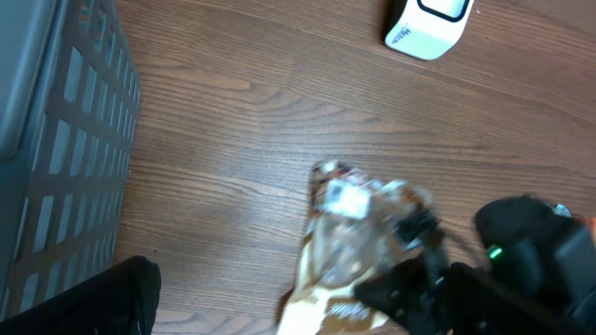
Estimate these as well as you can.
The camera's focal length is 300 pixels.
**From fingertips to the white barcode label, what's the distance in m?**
0.313 meters

